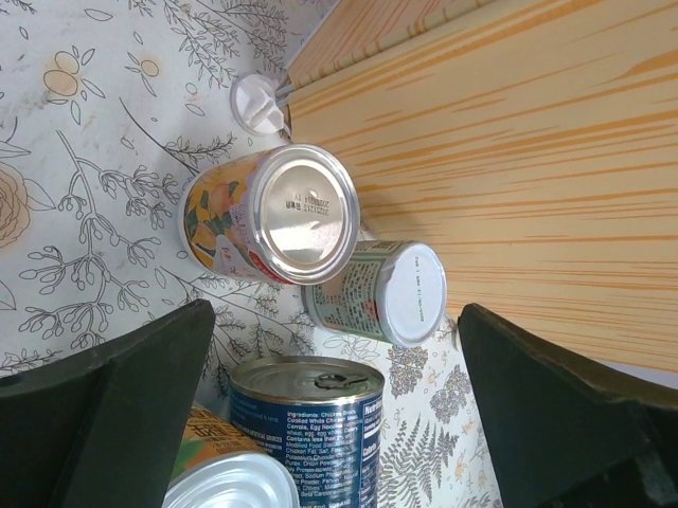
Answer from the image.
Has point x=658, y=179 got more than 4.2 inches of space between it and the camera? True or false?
true
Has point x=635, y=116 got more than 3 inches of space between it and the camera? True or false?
true
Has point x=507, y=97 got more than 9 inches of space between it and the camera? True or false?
false
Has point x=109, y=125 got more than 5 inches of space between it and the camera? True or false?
true
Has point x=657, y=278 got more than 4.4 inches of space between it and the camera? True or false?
true
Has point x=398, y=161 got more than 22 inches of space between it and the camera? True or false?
false
